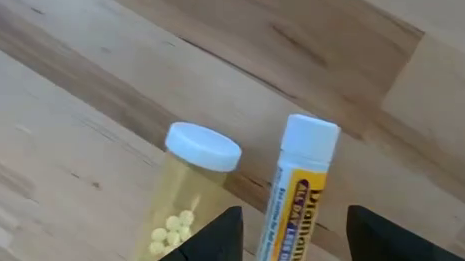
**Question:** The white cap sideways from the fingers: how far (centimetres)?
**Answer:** Left 3.4 cm.

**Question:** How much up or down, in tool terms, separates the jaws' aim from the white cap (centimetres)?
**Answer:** Up 2.0 cm.

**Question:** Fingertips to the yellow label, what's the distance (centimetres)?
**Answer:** 0.4 cm.

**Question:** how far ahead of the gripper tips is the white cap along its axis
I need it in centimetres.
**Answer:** 1.6 cm.

